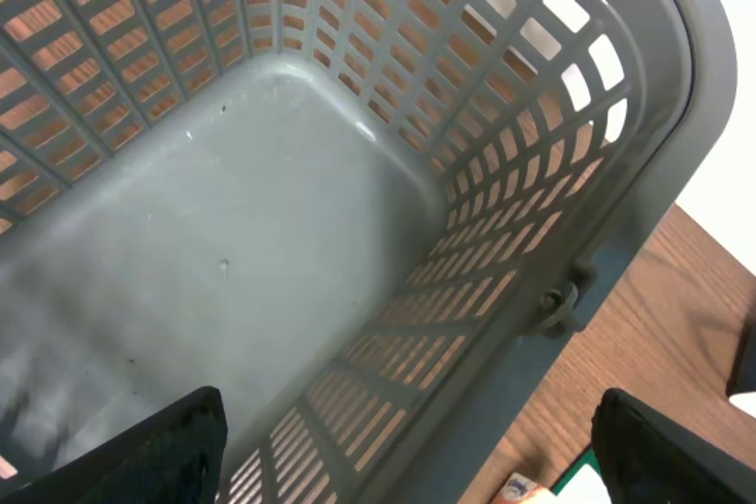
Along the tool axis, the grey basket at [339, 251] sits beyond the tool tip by 27.7 centimeters.
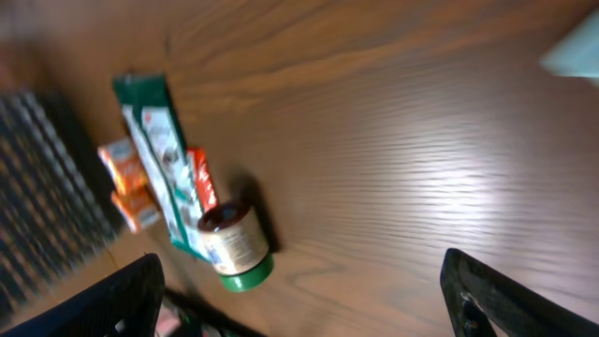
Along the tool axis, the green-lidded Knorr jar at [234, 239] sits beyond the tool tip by 19.1 centimeters.
